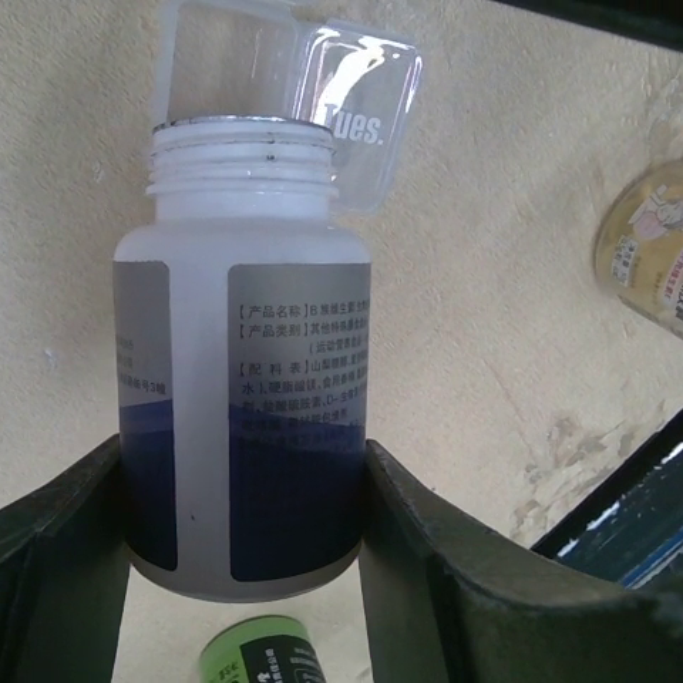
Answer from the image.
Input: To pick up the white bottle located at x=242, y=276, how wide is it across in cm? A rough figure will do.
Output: 4 cm
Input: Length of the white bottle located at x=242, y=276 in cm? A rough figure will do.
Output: 8 cm
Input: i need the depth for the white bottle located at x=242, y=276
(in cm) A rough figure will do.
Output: 10 cm
